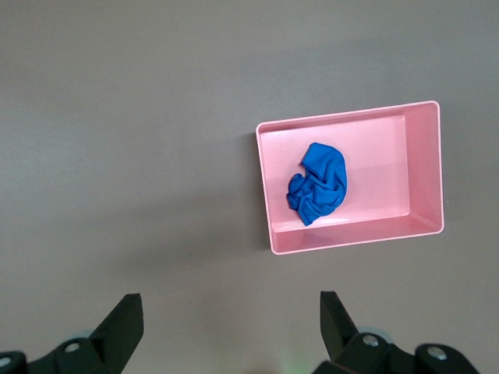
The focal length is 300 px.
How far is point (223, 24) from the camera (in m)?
0.582
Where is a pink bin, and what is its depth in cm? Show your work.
Pixel: (388, 144)
Opposite edges: (264, 189), (440, 166)
Size in pixels = √((440 - 264)² + (189 - 166)²) = 177 px
Physical size ≈ 33.4 cm
Distance from the camera = focal length · physical size / size in pixels = 300 · 33.4 / 177 = 56.6 cm
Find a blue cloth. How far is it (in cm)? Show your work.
Pixel: (316, 194)
Opposite edges: (301, 218), (338, 151)
Size in pixels = √((338 - 301)² + (218 - 151)²) = 77 px
Physical size ≈ 15.6 cm
Distance from the camera = focal length · physical size / size in pixels = 300 · 15.6 / 77 = 60.8 cm
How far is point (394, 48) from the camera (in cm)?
59.0
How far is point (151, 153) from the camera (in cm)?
62.3
